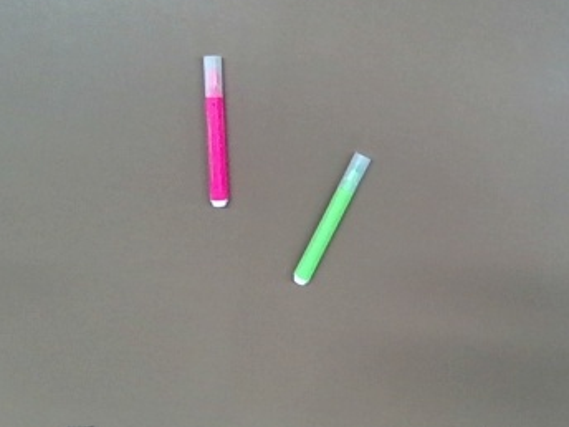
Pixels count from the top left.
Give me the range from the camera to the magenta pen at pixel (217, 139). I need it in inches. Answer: The magenta pen at pixel (217, 139) sits about 22.7 inches away.
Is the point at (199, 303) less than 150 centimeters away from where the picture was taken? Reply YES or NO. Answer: YES
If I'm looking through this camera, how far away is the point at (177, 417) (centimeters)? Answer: It's about 63.5 centimeters away.
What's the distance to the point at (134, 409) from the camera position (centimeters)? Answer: It's roughly 63.5 centimeters from the lens.
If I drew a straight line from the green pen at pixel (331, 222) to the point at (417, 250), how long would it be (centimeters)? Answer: ~8.6 centimeters
